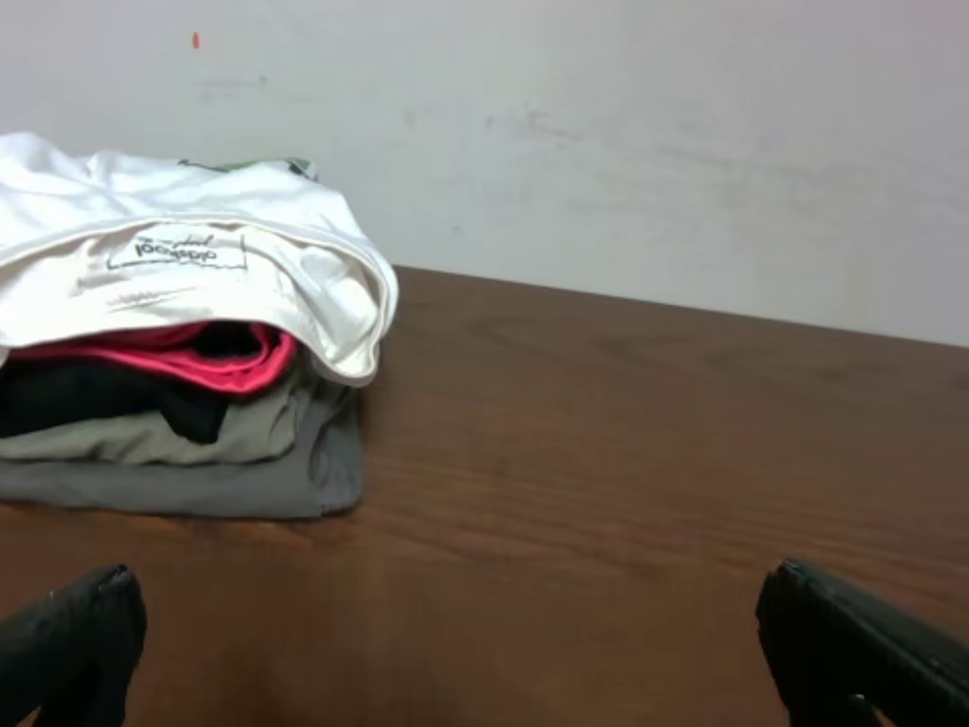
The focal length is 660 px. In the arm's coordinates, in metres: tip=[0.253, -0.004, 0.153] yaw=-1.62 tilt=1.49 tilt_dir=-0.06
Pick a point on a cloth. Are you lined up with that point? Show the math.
Cloth: at (53, 245)
Where the gripper would land if lowered straight down: below the image
Offset right in the image ≈ -0.164 m
Offset up in the image ≈ 0.195 m
Image right, in the arm's axes = (cos(yaw), sin(yaw)) = (cos(-1.62), sin(-1.62)) = (-0.049, -0.999)
Image up, in the arm's axes = (-sin(yaw), cos(yaw)) = (0.999, -0.049)
Move = offset right × image right + offset up × image up = -0.164 × (-0.049, -0.999) + 0.195 × (0.999, -0.049) = (0.203, 0.154) m
Target = tip + move = (0.253, -0.004) + (0.203, 0.154) = (0.456, 0.150) m
Distance to move = √(0.203² + 0.154²) = 0.255 m
Lined up (within 0.02 m)? 0.255 ≥ 0.02, so no
